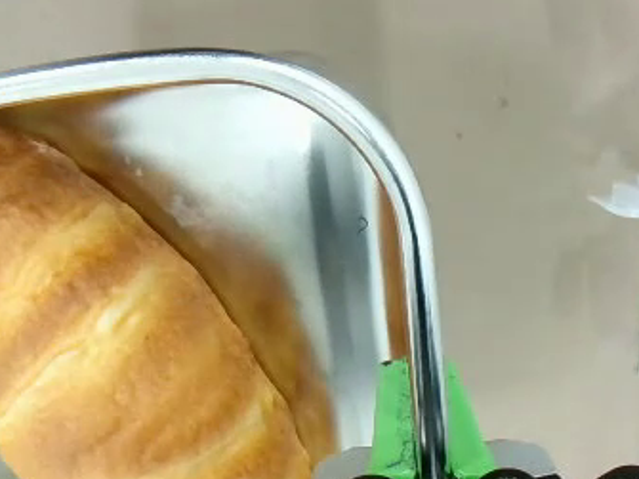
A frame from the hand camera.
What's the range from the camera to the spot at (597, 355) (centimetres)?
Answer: 36.4 centimetres
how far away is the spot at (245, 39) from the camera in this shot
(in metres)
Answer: 0.316 metres
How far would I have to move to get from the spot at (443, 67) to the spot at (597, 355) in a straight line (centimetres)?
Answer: 18.4 centimetres
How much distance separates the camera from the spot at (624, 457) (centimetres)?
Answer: 39.2 centimetres
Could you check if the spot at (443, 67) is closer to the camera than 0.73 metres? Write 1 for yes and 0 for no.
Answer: 1
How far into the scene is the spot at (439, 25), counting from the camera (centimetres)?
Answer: 30.4 centimetres
